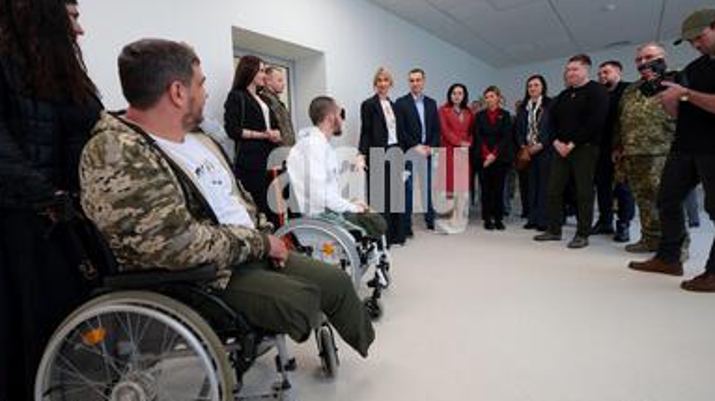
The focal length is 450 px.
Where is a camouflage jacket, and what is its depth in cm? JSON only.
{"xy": [159, 206], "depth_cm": 130.8}
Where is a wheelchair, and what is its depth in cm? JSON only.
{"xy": [157, 375], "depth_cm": 139.7}
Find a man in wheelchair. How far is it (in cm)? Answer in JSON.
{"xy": [200, 204], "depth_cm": 148.8}
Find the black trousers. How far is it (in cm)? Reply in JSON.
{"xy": [23, 304], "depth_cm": 149.5}
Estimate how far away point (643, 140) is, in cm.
356.5
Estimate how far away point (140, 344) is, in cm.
141.8
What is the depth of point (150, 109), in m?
1.471
